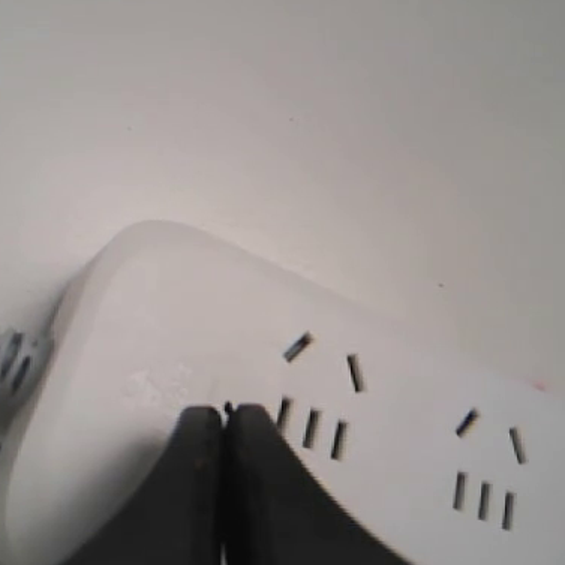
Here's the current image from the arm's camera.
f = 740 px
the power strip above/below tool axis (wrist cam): 2.9 cm down.
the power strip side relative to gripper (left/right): Right.
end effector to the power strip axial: 3.3 cm.
